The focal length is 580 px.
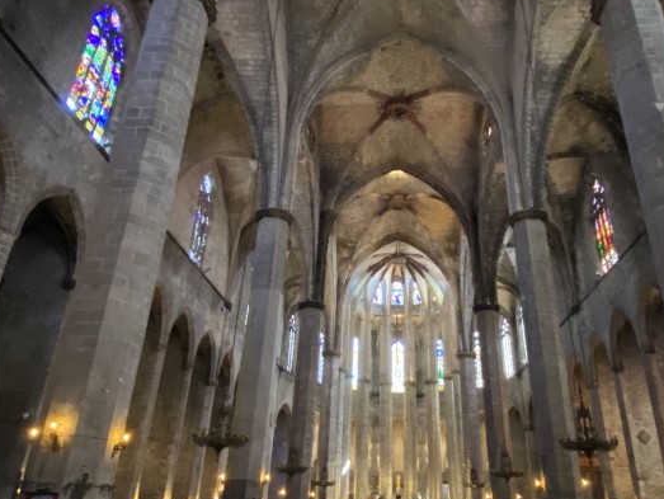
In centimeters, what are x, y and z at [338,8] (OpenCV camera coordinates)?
(23, -826, 1960)

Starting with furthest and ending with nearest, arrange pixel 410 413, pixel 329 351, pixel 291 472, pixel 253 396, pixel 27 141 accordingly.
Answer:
pixel 410 413, pixel 329 351, pixel 291 472, pixel 253 396, pixel 27 141

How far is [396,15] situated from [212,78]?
274 inches

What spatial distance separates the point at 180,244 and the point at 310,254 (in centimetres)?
654

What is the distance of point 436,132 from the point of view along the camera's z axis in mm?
26129

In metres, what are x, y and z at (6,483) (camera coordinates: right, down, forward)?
(-8.34, 6.01, 16.42)

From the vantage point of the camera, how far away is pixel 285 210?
19022 mm

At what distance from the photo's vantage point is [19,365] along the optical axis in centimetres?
1705

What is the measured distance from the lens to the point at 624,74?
30.9ft

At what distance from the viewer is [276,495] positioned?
33677 mm

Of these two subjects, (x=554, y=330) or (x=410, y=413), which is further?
(x=410, y=413)

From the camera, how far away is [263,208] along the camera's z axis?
18.9 metres

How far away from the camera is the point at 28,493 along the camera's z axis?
24.8 feet

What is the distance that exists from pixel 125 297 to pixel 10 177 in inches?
260

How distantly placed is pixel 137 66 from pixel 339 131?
16.9 metres

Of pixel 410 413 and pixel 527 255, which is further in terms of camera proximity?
pixel 410 413

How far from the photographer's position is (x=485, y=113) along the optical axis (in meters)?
24.4

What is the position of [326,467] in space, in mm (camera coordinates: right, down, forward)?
(-177, 11830, 32613)

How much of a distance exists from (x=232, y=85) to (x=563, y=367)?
1333 cm

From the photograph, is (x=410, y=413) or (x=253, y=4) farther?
(x=410, y=413)

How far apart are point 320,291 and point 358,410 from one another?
19.3m

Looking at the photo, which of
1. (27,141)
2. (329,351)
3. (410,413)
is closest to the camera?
(27,141)

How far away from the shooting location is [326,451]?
97.8ft
